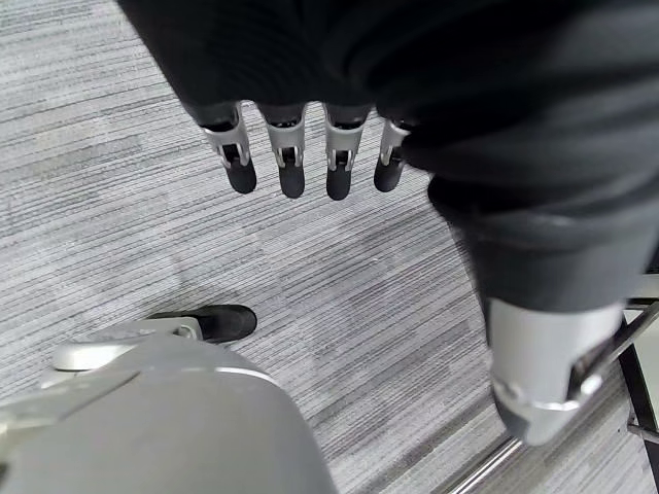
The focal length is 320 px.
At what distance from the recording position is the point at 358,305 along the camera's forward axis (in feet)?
2.326

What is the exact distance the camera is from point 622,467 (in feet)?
3.252

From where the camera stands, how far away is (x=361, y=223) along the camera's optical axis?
2.371 ft

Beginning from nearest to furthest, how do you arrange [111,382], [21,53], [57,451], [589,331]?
[589,331] < [57,451] < [111,382] < [21,53]

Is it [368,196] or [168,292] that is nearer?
[168,292]

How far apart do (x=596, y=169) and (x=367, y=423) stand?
75.0cm

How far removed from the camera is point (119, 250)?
551mm

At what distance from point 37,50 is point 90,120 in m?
0.138

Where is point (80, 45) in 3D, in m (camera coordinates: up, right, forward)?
(0.376, -0.442, 0.553)

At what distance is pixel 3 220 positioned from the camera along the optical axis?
0.497 metres

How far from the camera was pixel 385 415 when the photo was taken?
717 millimetres

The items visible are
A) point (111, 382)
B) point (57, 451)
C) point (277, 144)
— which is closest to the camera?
point (57, 451)

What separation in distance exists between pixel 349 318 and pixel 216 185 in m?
0.380

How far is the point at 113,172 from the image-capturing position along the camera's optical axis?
557 mm

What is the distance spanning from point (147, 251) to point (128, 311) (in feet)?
0.348

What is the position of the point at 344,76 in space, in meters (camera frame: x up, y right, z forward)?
(0.031, 0.001, 0.054)

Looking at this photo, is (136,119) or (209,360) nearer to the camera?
(209,360)

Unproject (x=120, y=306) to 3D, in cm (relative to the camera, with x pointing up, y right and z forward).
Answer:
(-7.1, -36.4, 54.5)

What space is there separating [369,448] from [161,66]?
0.772m

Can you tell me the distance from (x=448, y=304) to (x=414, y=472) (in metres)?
0.396

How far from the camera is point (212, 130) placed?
123 millimetres

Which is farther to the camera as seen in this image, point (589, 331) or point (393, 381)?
point (393, 381)

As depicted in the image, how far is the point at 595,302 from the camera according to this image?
43mm
